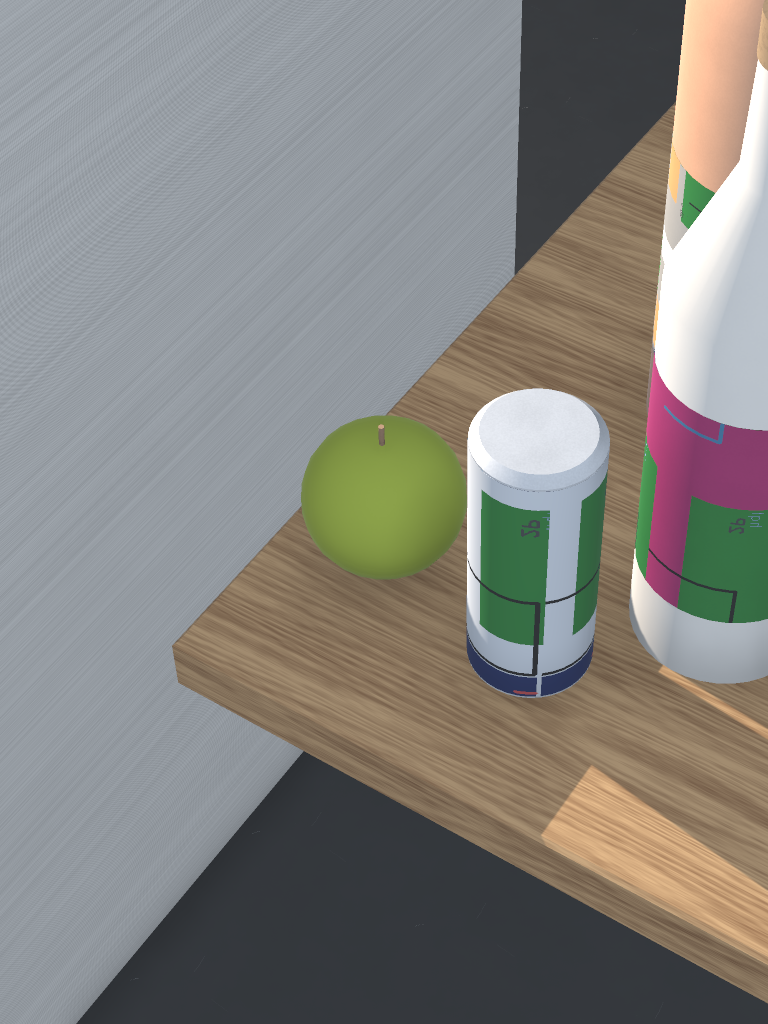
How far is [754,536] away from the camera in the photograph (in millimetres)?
759

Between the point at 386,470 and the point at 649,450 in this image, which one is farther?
the point at 386,470

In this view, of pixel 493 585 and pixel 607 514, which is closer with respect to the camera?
pixel 493 585

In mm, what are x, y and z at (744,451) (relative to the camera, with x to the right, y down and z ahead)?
(131, -22, 726)

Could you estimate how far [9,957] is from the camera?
1.461 meters

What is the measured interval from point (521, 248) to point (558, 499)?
152.8 centimetres

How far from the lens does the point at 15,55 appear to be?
1.053m

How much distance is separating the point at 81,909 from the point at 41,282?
1.893 feet

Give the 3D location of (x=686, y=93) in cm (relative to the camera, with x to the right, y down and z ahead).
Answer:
(12.0, -16.6, 78.9)

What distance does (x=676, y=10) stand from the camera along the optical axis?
8.307 feet

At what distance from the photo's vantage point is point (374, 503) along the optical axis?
824 mm

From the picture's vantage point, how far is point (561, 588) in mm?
771

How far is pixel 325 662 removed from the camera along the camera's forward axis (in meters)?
0.841

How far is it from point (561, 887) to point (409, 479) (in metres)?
0.177

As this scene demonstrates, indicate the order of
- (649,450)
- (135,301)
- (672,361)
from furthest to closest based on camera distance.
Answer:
(135,301) > (649,450) > (672,361)

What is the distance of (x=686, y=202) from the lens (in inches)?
32.23

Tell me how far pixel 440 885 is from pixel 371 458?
0.917 m
